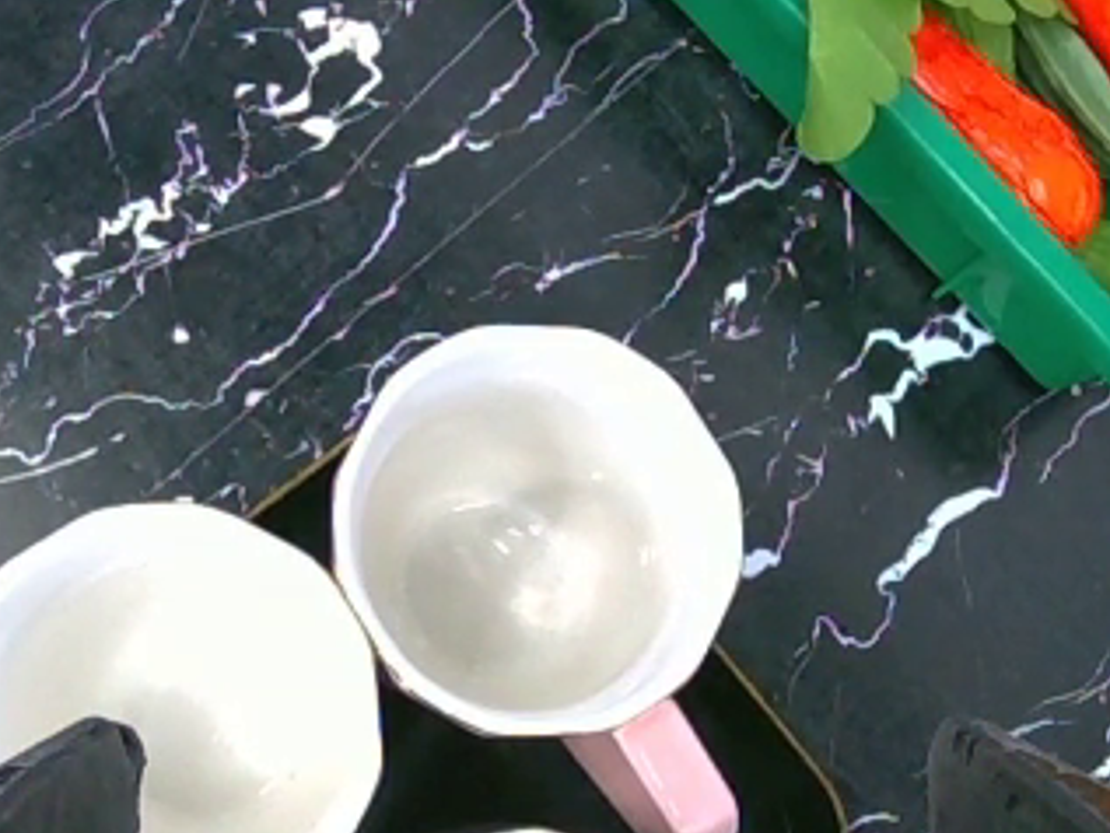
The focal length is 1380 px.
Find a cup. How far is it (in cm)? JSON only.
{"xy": [533, 509], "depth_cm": 29.3}
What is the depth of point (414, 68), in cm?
40.4
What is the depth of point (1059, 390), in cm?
42.6
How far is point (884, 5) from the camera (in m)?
0.347
